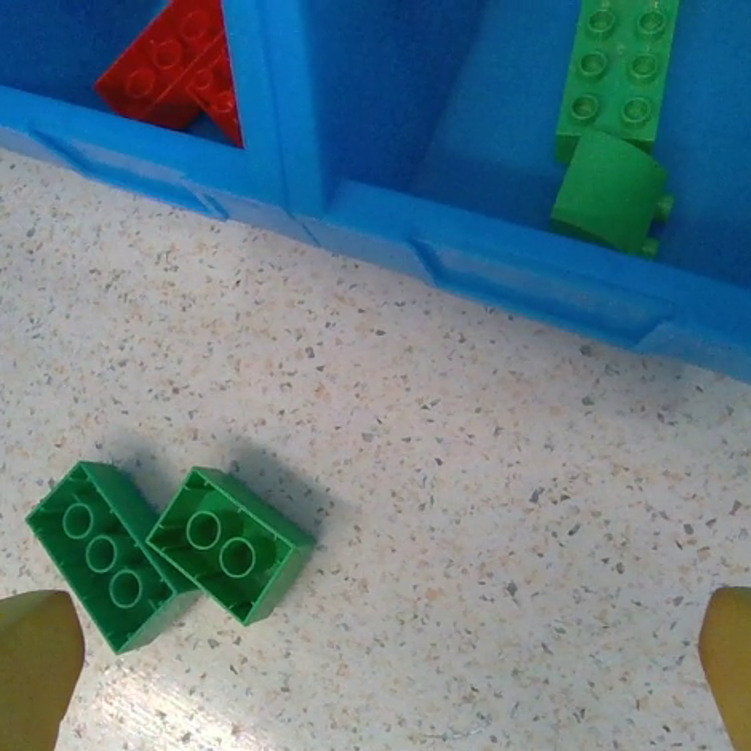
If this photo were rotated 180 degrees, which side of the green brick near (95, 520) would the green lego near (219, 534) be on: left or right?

Left.

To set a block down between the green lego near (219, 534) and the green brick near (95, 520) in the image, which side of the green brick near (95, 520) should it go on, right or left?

Right.

